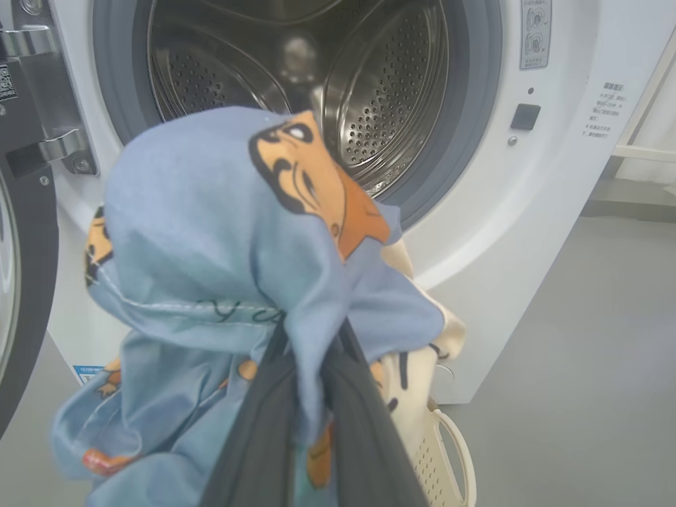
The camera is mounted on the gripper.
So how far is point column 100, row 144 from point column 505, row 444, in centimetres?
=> 66.9 centimetres.
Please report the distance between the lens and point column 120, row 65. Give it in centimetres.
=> 28.1 centimetres.
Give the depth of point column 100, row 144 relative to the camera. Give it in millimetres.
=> 316 millimetres.
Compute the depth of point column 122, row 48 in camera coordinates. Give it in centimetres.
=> 27.4 centimetres.
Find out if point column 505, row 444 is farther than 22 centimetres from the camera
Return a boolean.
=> True
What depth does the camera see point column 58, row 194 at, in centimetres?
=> 32.4 centimetres.
